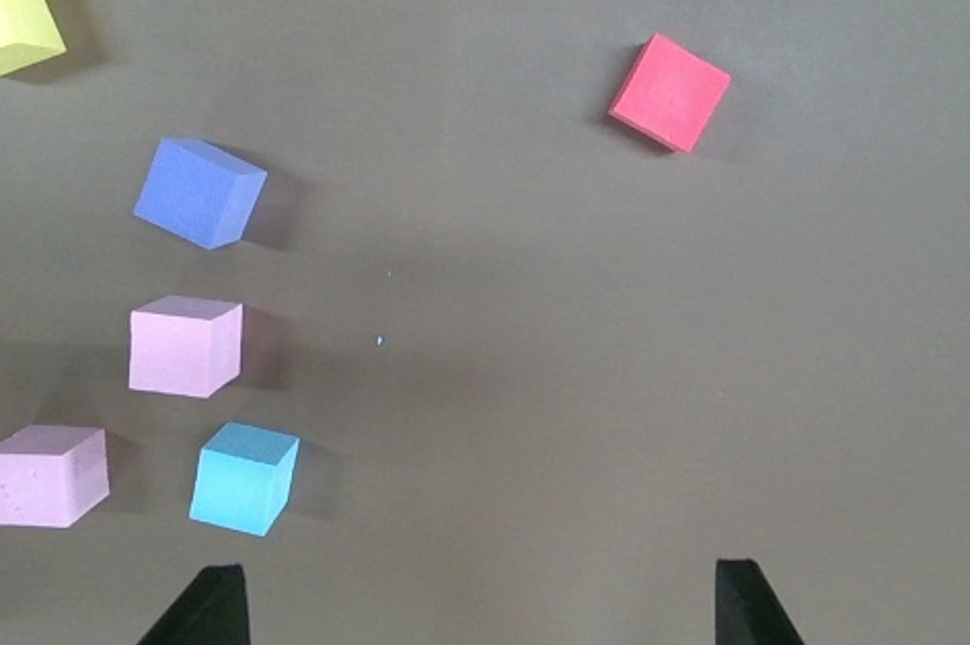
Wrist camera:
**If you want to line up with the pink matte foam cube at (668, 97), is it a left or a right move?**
Right

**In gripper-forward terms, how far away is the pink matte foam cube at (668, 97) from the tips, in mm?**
397 mm

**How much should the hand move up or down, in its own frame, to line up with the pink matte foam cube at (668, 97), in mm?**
144 mm up

